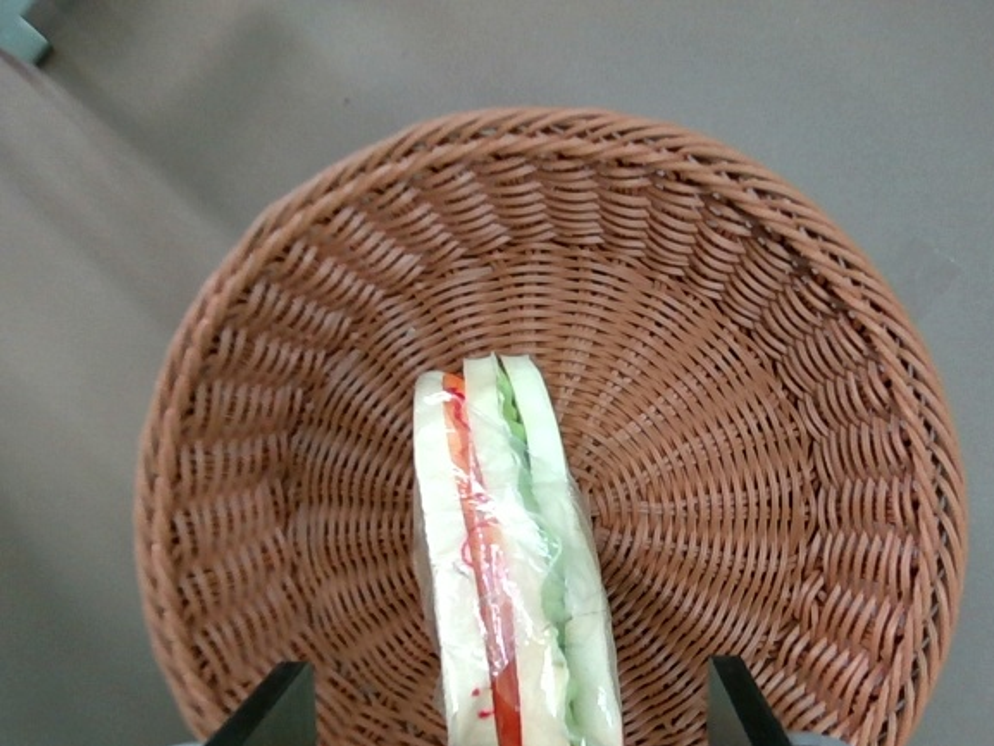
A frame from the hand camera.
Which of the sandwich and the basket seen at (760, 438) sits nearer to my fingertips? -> the sandwich
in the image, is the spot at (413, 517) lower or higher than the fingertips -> higher
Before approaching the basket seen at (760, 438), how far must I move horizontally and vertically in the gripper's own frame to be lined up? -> 9.5 cm to the right and 2.8 cm up
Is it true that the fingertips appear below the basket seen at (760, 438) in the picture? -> yes
